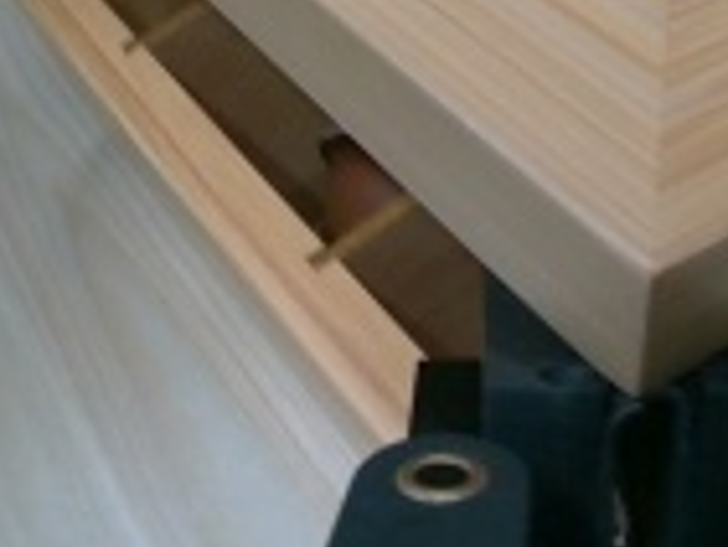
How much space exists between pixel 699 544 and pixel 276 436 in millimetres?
172

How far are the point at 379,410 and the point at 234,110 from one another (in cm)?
9.7

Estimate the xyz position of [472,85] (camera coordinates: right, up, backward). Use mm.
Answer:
(8, 14, -83)

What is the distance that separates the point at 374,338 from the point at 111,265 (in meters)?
0.146

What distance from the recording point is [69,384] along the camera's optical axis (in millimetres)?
267

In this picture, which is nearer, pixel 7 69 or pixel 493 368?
pixel 493 368

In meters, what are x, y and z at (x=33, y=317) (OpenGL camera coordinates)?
(-0.079, -0.010, -0.283)

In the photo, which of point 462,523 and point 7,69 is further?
point 7,69

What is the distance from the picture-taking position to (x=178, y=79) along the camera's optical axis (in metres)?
0.214

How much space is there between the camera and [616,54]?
0.275ft

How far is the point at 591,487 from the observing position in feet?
0.251

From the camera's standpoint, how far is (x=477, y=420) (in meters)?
0.083

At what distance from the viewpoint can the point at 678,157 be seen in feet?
0.250

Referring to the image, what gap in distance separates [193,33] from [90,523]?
0.340 feet

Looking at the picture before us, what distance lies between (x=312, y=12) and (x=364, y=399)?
6.6 centimetres

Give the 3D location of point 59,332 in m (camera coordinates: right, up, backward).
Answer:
(-0.071, -0.014, -0.278)

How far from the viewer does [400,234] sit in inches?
6.64

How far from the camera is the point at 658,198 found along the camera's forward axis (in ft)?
0.243

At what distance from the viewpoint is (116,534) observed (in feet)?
0.784

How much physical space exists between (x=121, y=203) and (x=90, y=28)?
8.5cm
